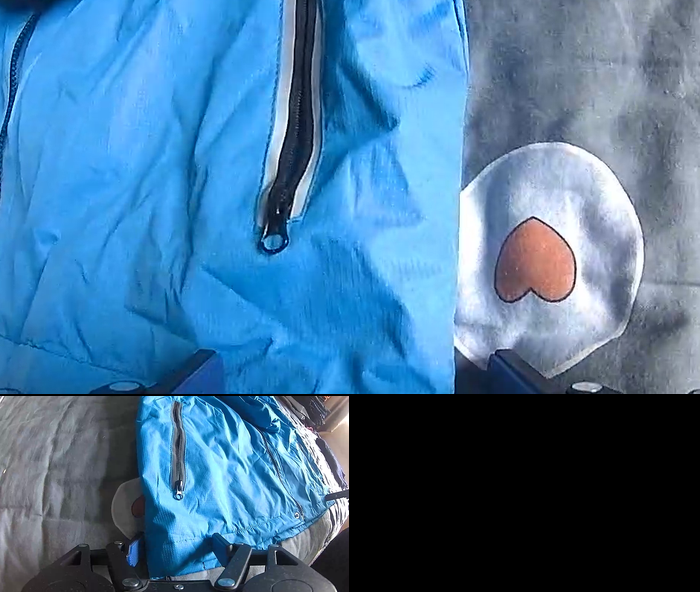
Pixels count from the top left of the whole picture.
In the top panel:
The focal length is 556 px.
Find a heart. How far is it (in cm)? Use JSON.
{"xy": [549, 256], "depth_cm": 15.3}
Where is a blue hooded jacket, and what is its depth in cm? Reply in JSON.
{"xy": [154, 85], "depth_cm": 21.4}
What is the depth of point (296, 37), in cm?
18.5
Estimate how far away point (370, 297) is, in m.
0.139
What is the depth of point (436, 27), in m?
0.173
